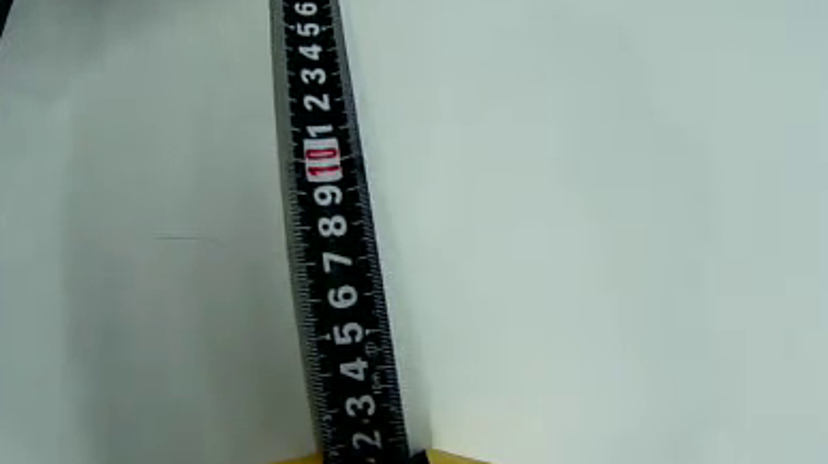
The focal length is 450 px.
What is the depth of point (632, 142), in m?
0.141
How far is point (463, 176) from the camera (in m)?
0.140
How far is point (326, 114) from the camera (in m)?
0.125
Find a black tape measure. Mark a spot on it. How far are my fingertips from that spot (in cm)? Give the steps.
Where the fingertips would meet: at (394, 448), depth ≈ 12.5 cm
Black tape measure: at (334, 257), depth ≈ 11.6 cm
Forward = object depth - fingertip depth = 11.6 - 12.5 = -0.9 cm
Right of the fingertips ≈ -1.6 cm
Down from the fingertips ≈ -5.8 cm
Straight-line distance = √(forward² + right² + down²) = √((-0.9)² + (-1.6)² + (-5.8)²) = 6.1 cm
